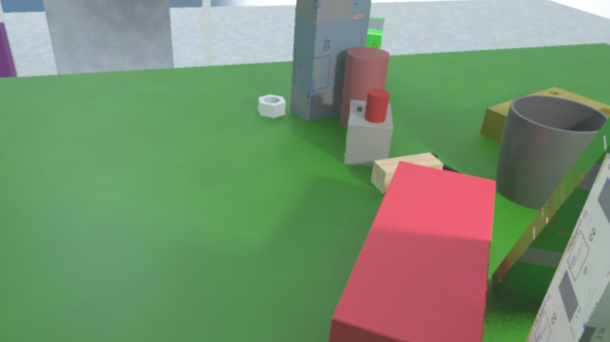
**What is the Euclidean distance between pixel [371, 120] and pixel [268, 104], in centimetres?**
about 15.7 cm

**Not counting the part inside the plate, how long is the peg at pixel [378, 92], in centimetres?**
about 2.9 cm

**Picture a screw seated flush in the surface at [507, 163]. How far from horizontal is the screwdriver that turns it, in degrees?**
about 6°

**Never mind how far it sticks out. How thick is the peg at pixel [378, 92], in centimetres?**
about 2.3 cm

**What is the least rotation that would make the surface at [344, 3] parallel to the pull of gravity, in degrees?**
about 0°

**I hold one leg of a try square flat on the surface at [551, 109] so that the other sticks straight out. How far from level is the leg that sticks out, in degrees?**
about 1°

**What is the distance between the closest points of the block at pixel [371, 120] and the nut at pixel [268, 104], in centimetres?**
about 9.3 cm

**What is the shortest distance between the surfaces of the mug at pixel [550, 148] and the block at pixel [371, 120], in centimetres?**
about 10.5 cm

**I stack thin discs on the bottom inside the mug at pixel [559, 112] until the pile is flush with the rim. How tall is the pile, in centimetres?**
about 8.3 cm

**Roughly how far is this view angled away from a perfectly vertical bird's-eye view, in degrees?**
about 60°

